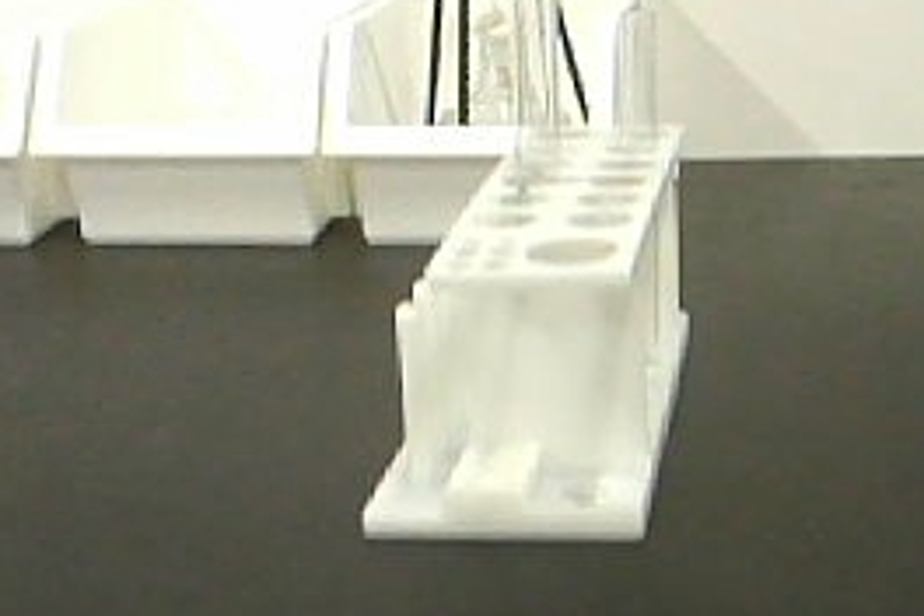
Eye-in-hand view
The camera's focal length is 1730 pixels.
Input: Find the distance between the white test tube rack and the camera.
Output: 60.2 centimeters
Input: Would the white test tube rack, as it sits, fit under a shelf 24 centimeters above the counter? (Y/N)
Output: Y
